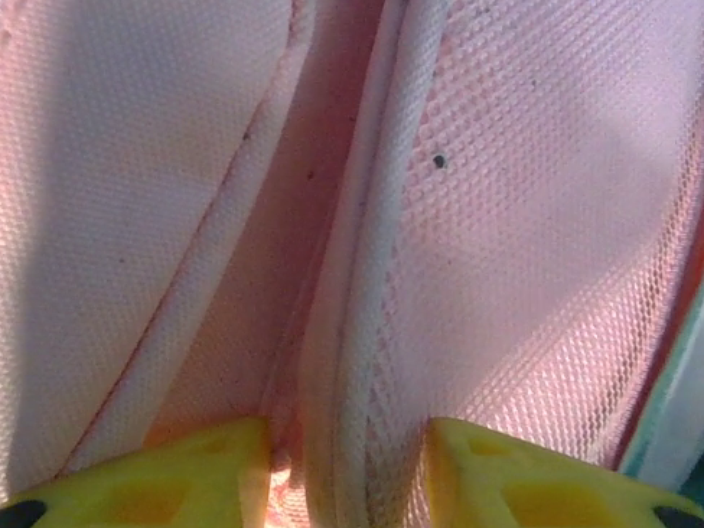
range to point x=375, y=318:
3.1 in
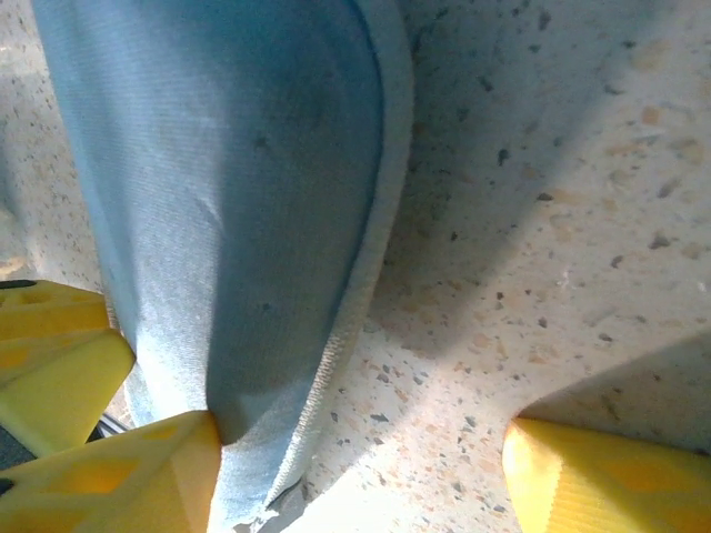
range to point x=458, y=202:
2.9 in
